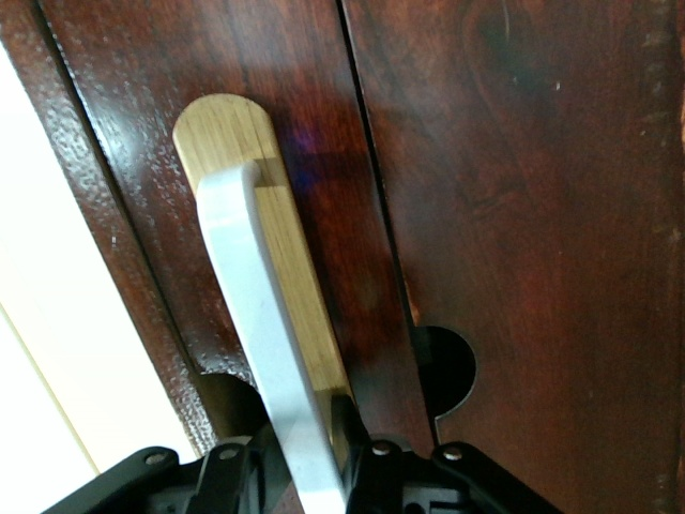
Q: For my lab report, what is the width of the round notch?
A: 2.1 cm
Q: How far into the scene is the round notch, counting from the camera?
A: 15.7 cm
